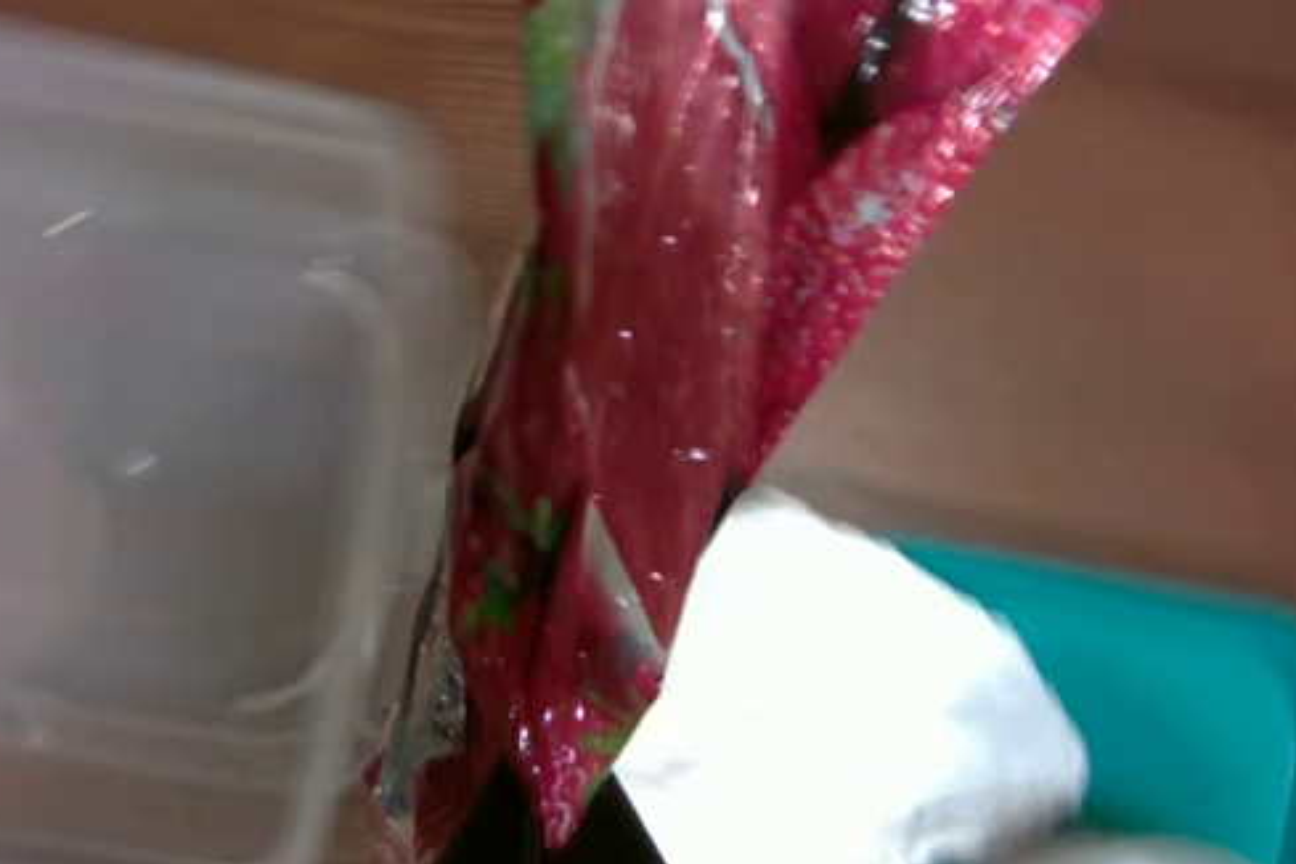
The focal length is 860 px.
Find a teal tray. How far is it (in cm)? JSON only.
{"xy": [1215, 693], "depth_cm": 30.2}
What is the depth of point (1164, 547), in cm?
30.5
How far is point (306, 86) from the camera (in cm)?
29.5
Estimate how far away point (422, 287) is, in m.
0.292
